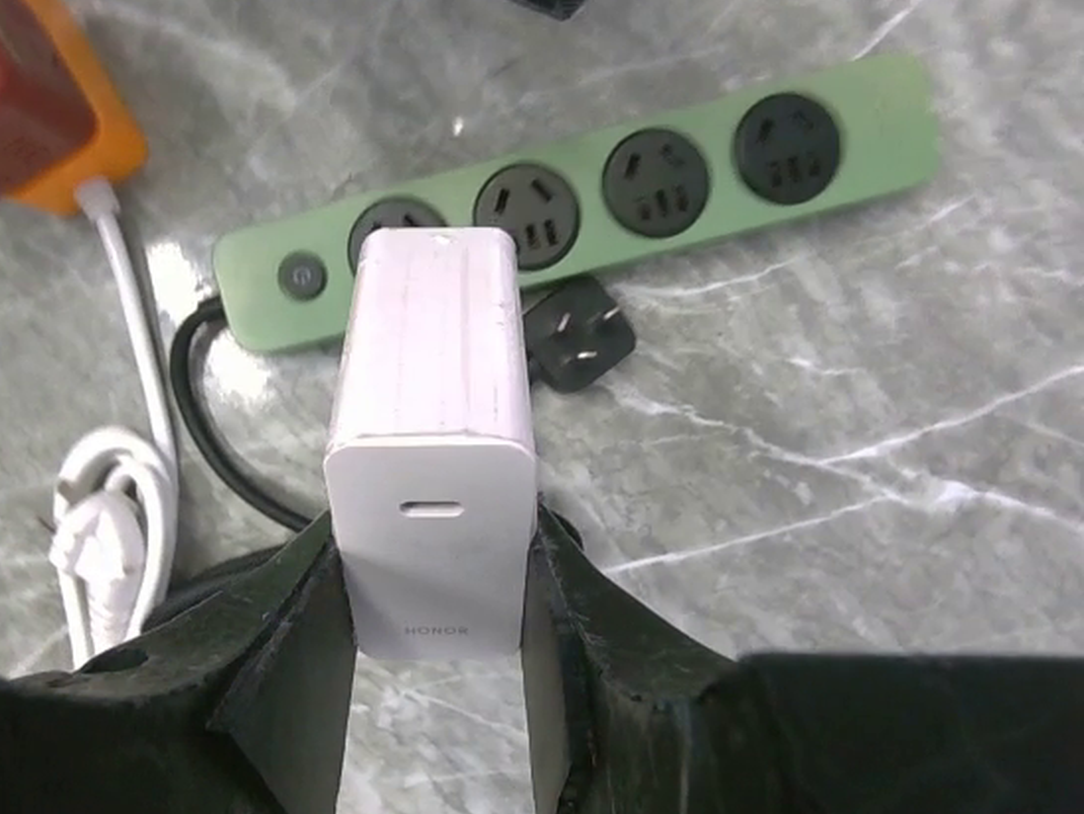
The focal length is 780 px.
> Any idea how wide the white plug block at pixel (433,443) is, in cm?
2.8cm
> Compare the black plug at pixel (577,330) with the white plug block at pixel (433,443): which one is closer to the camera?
the white plug block
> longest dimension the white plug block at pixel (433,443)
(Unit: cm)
7.5cm
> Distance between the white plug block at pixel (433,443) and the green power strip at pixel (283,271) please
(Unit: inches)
7.3in
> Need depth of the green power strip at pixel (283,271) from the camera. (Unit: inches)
10.6in
